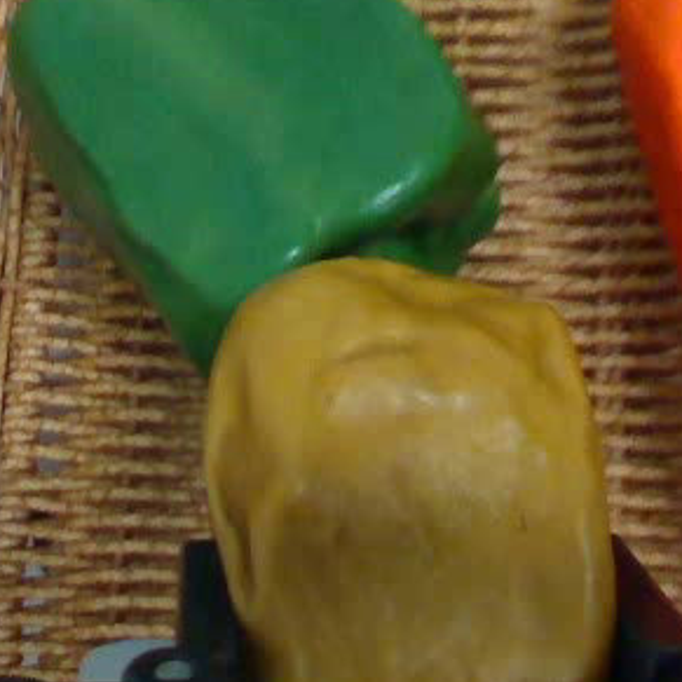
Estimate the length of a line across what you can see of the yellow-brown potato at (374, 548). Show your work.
True size ≈ 4.5 cm
Endpoints: (226, 562), (609, 528)
Size in the image = √((609 − 226)² + (562 − 528)²) = 385 px
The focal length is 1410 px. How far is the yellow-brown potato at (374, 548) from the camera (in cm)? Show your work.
Depth = focal length × true size / size in the image = 1410 × 4.5 / 385 = 16.5 cm
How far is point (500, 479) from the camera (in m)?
0.16
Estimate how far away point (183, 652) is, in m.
0.15
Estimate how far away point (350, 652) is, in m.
0.16
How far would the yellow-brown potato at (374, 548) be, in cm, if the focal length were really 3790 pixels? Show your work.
Depth = focal length × true size / size in the image = 3790 × 4.5 / 385 = 44.3 cm
